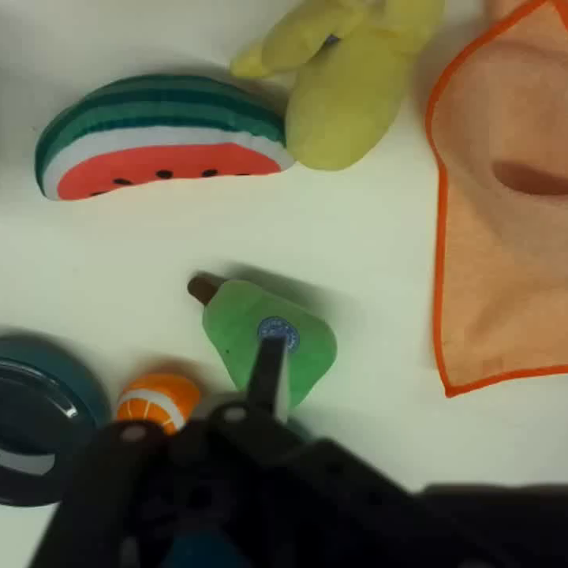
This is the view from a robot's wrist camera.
What's the grasp width for the watermelon slice? A rough figure will do. -> 0.05m, roughly.
What's the overall length of the watermelon slice? A rough figure will do. -> I'd put the watermelon slice at 0.12m.
